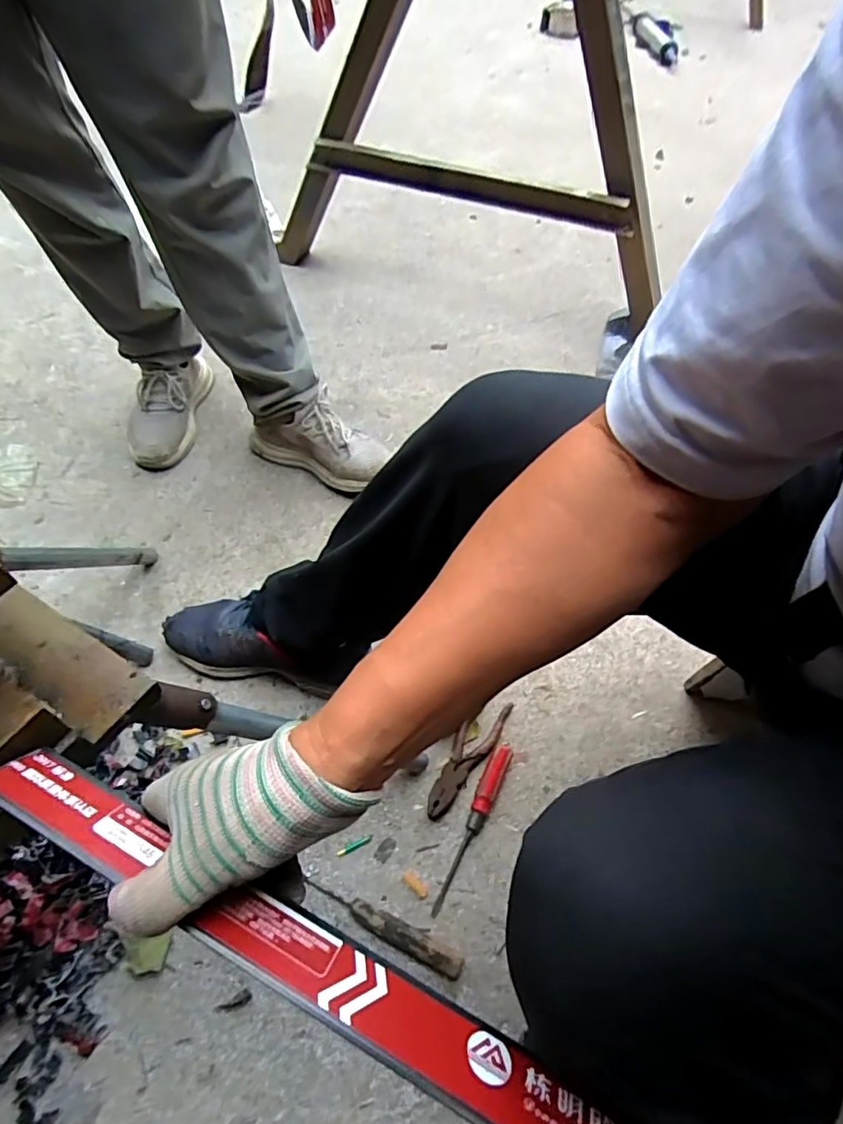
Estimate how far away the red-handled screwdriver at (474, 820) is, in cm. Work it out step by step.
Opposite edges: (502, 743), (434, 919)
Actual size across the view ~ 21.6 cm
Apparent size = sqrt((502 - 434)**2 + (919 - 743)**2) = 189 px
Focal length ~ 560 px
Depth = focal length * actual size / apparent size = 560 * 21.6 / 189 = 64.0 cm
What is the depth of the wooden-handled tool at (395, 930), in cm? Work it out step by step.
Opposite edges: (307, 878), (463, 972)
Actual size across the view ~ 18.8 cm
Apparent size = sqrt((463 - 307)**2 + (972 - 878)**2) = 182 px
Depth = focal length * actual size / apparent size = 560 * 18.8 / 182 = 57.8 cm
